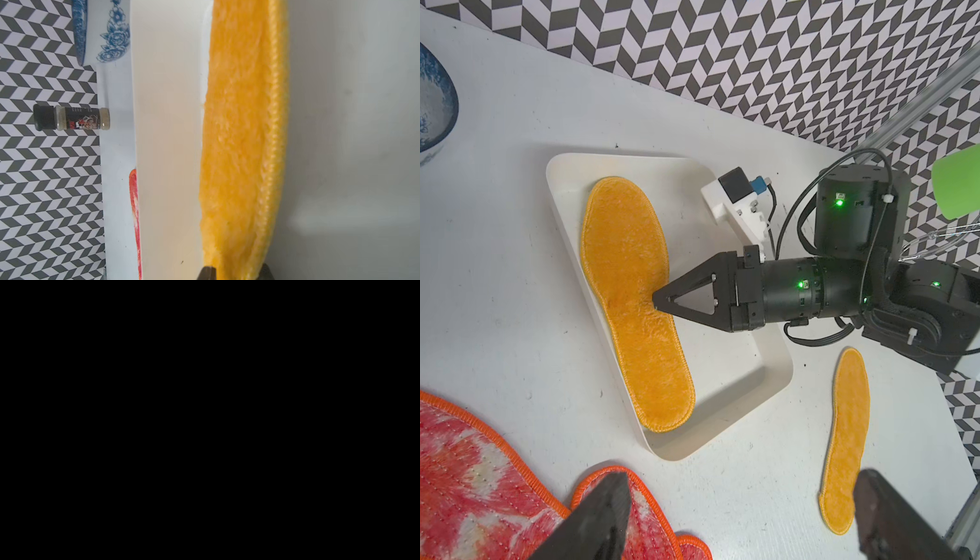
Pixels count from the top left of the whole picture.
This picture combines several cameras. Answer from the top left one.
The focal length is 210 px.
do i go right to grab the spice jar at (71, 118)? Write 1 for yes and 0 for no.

0

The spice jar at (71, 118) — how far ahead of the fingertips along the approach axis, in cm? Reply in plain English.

The axial distance from the jaws to the spice jar at (71, 118) is 27.6 cm.

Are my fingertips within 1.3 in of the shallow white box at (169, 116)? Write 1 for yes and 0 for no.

0

